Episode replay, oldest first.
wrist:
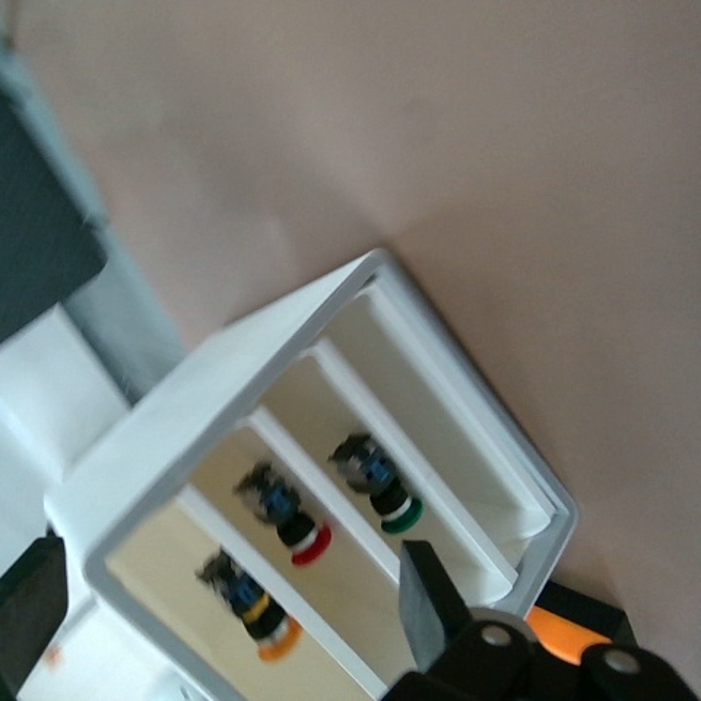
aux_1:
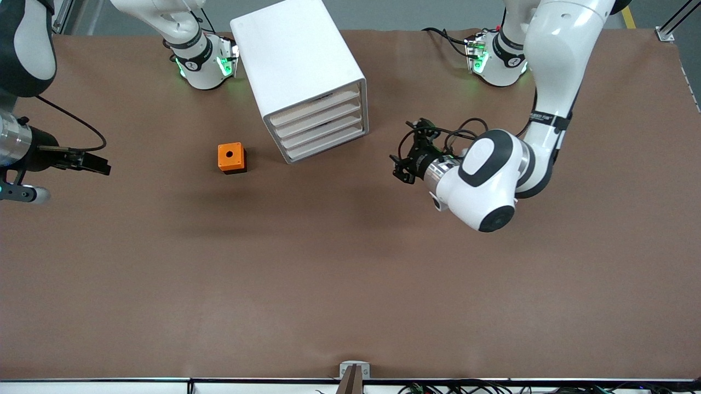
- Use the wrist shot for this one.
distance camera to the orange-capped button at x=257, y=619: 37.5cm
